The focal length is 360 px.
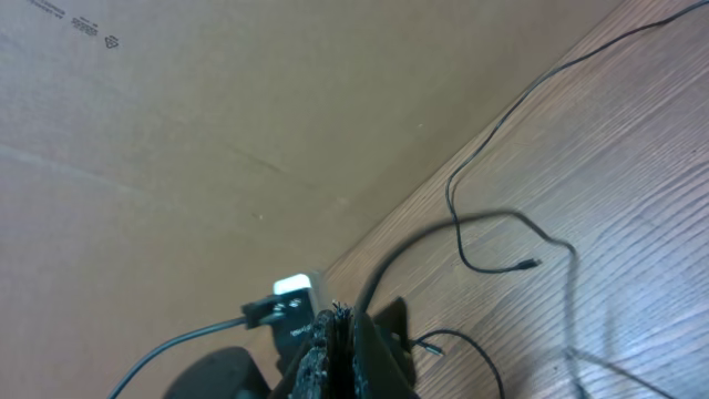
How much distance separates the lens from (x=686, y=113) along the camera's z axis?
44.2 cm

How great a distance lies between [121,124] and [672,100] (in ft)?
2.28

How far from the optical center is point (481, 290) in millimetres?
544

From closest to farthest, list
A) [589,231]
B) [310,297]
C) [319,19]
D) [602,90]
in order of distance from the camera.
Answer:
[310,297], [319,19], [589,231], [602,90]

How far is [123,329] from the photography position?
722mm

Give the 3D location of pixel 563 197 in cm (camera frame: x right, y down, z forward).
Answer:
(30.1, 0.0, 50.6)

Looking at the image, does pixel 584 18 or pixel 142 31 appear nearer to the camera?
pixel 142 31

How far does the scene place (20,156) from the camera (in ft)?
1.40

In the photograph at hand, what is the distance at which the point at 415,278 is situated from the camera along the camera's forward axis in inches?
24.80

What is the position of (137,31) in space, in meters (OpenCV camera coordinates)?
(-0.225, -0.175, 0.376)

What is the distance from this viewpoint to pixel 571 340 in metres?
0.45

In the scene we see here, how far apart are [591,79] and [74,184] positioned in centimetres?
74.8

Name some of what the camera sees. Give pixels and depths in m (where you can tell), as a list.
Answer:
- thin cable (484, 145)
- black cable (442, 225)
- cardboard wall (166, 132): 0.463 m

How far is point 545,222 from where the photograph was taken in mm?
513

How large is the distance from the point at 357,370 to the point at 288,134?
486 millimetres

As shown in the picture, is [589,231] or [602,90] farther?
[602,90]

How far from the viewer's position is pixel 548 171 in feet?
1.75

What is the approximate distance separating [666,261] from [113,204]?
2.345 ft
